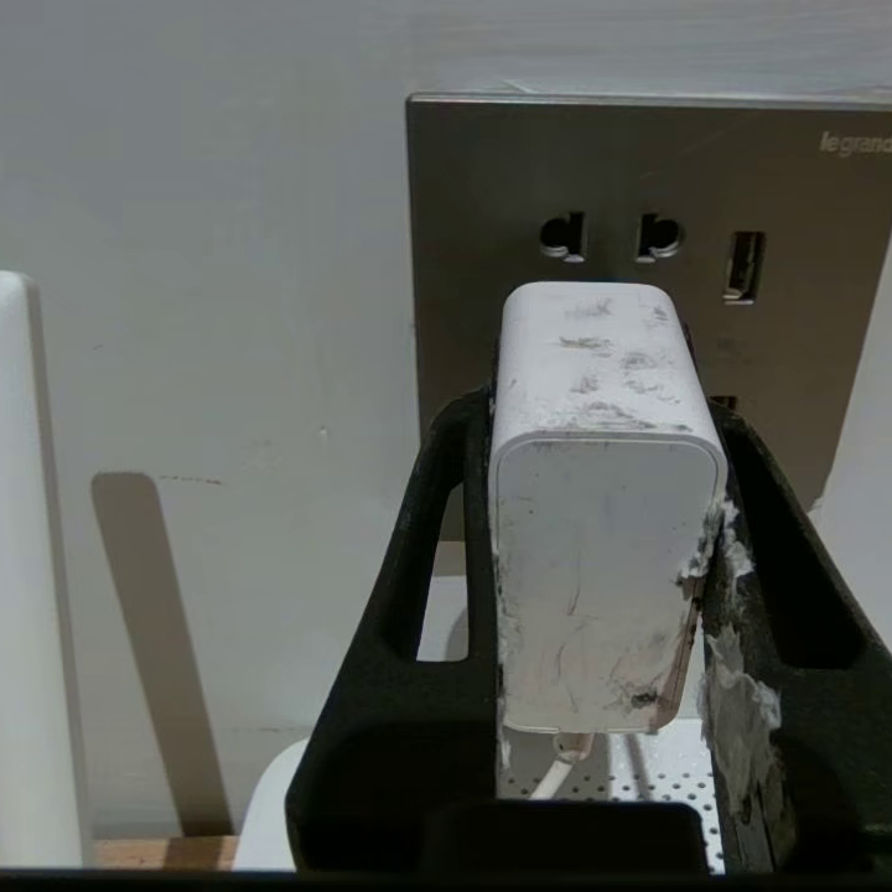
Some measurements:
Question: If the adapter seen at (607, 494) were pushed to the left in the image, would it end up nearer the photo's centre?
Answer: Yes.

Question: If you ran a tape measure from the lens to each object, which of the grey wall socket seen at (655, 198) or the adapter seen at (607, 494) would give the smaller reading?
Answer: The adapter.

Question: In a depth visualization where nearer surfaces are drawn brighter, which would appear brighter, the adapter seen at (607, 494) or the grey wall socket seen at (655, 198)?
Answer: The adapter.

